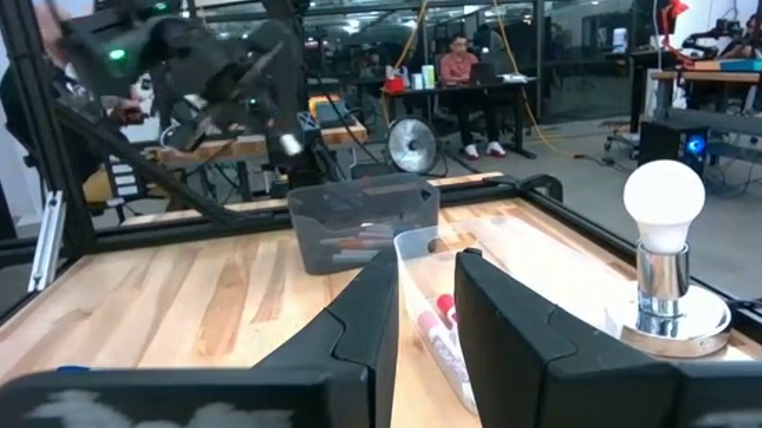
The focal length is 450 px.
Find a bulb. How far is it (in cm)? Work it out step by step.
Position in the image: (662, 187)
Opposite edges: (641, 241), (679, 163)
Size in pixels = sqrt((679 - 641)^2 + (241 - 163)^2) = 87 px
Physical size ≈ 7.1 cm
Distance from the camera = focal length * physical size / size in pixels = 450 * 7.1 / 87 = 36.7 cm
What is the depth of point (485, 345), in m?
0.08
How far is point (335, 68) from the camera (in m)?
3.93
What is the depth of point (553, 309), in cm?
7.5
